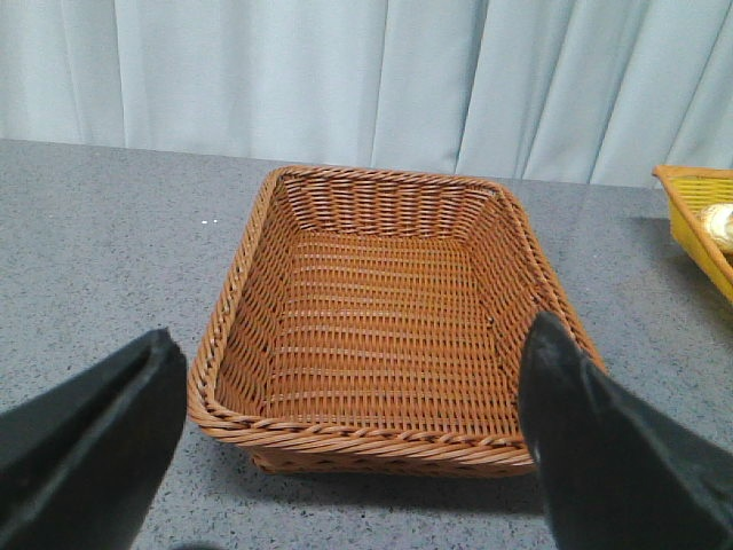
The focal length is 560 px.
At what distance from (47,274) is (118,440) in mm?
464

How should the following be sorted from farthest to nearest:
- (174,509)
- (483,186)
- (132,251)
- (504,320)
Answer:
(483,186)
(132,251)
(504,320)
(174,509)

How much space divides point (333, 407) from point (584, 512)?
29.5 cm

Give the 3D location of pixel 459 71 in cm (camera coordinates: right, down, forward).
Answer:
(11.2, -21.6, 68.5)

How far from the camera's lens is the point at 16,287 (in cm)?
46.0

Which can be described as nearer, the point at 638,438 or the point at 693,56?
the point at 638,438

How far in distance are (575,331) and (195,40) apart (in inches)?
20.93

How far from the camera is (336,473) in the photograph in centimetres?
33.8

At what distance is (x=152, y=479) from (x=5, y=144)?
74.5 centimetres

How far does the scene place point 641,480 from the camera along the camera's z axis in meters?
0.074

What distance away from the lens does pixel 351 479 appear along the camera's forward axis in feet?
1.101

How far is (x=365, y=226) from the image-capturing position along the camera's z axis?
569 millimetres

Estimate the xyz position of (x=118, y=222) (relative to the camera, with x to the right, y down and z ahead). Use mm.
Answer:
(-248, -27, 563)

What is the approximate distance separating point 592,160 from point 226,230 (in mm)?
501

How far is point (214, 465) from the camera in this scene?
334 millimetres

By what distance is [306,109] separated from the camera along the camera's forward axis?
71.0cm

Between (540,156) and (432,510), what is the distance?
545mm

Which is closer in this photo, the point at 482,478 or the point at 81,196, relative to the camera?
the point at 482,478

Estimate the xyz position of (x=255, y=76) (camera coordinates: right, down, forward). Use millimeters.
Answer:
(-136, -211, 686)

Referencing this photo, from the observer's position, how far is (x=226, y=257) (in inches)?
20.81

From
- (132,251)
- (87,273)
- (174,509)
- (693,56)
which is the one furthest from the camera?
(693,56)

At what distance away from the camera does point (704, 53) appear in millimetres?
686

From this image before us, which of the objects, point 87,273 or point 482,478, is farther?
point 87,273
